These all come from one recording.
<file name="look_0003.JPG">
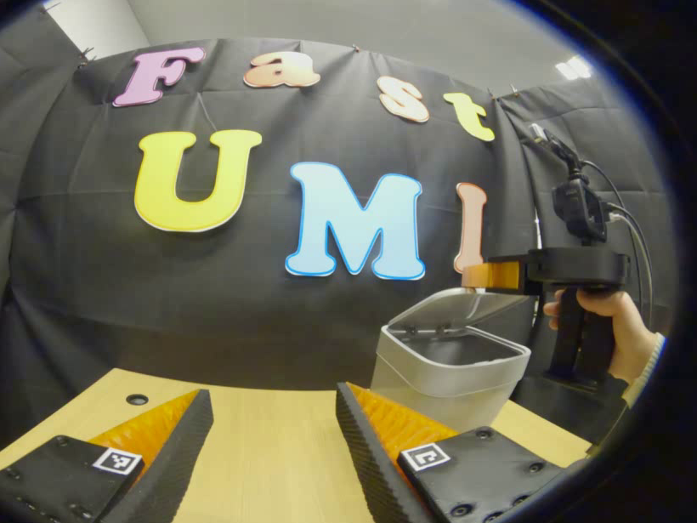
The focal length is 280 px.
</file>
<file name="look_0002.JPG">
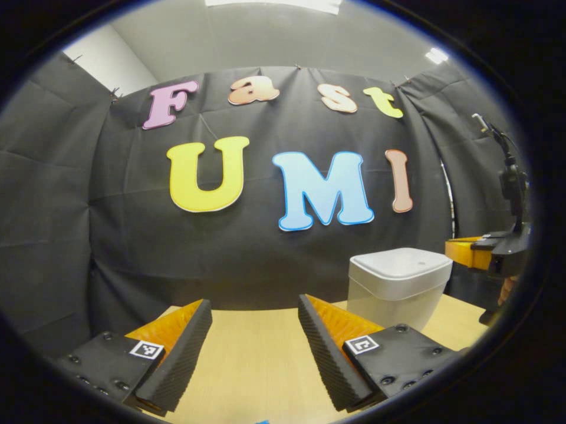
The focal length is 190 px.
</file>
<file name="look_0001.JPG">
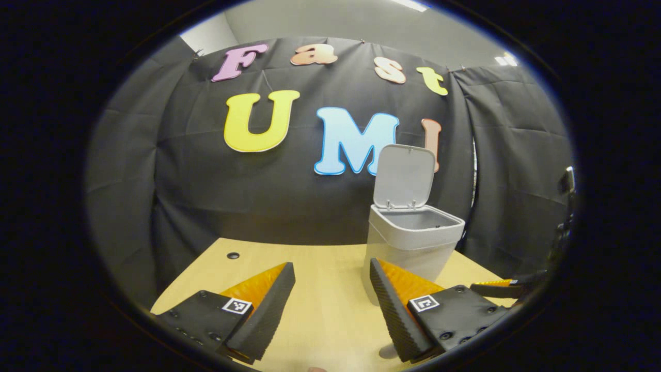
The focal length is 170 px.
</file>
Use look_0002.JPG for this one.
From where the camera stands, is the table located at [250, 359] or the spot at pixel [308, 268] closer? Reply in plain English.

Going with the table located at [250, 359].

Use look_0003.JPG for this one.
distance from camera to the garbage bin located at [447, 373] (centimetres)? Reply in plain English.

It's 30.3 cm away.

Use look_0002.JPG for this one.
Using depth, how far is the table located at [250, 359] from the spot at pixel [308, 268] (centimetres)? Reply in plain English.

roughly 31.3 cm

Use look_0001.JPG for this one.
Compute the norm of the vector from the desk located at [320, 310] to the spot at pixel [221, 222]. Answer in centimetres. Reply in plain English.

I get 63.0 cm.

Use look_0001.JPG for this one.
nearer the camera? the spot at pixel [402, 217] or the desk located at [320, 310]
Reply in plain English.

Pretty sure it's the desk located at [320, 310].

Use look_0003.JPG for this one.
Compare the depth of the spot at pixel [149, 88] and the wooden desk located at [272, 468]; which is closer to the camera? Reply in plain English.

The wooden desk located at [272, 468] is in front.

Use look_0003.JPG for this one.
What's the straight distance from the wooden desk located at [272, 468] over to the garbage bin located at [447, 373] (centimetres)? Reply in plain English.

Just about 34.7 cm.

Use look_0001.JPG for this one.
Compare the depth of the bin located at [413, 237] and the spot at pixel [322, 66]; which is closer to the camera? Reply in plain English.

The bin located at [413, 237] is closer.

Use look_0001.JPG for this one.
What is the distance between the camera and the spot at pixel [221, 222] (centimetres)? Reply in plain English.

Estimated at 66.2 cm.

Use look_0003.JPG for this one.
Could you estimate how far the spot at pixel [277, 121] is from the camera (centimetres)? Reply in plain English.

That's 65.9 cm.

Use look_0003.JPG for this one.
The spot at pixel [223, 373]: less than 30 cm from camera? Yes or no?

no

